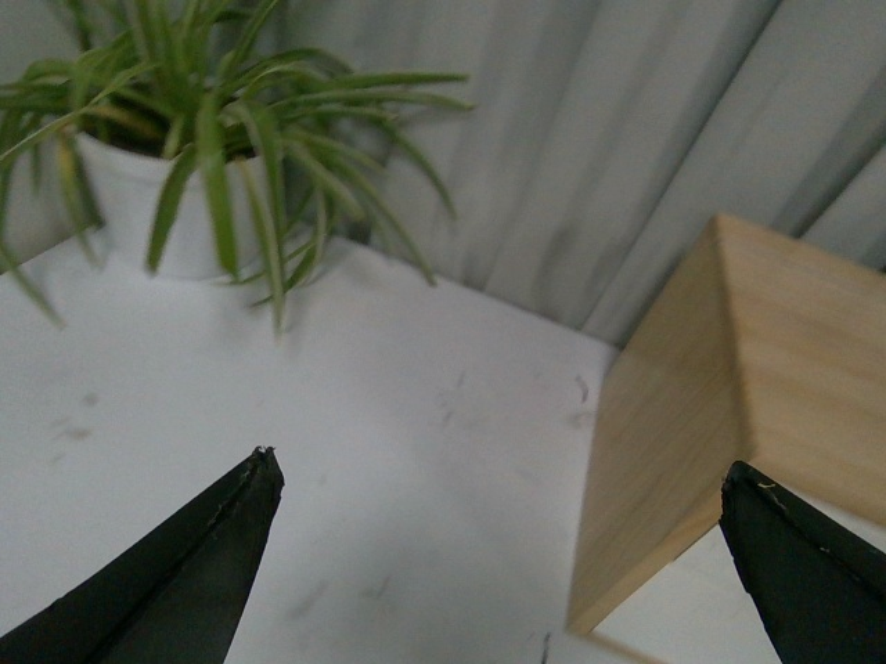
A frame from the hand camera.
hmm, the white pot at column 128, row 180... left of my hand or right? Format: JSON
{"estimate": "left"}
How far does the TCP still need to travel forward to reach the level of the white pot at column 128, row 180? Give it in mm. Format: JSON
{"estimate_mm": 362}
